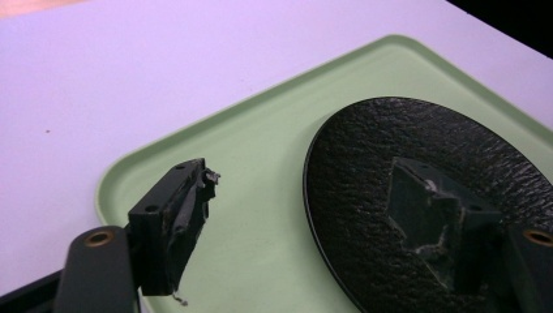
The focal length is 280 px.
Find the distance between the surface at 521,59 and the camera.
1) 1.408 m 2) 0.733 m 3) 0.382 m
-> 3)
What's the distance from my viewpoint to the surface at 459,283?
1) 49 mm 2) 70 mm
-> 2)
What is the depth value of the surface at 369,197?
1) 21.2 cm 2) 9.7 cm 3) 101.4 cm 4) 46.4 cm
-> 1)
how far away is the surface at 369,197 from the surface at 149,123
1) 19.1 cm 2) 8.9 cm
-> 1)
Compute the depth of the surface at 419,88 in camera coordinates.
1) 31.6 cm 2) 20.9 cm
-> 1)
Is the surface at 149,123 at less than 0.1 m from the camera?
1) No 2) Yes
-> 1)
